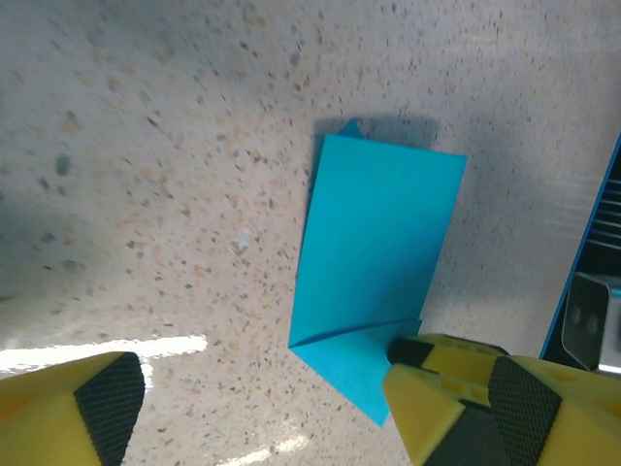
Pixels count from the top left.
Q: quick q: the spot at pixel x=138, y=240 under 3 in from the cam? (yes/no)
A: No.
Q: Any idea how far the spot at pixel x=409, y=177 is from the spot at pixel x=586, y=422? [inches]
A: 6
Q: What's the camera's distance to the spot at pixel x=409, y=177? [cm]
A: 19
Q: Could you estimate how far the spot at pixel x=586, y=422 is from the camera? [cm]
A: 6
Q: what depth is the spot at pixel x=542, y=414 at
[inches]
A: 3
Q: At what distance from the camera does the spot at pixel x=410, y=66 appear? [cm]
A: 19
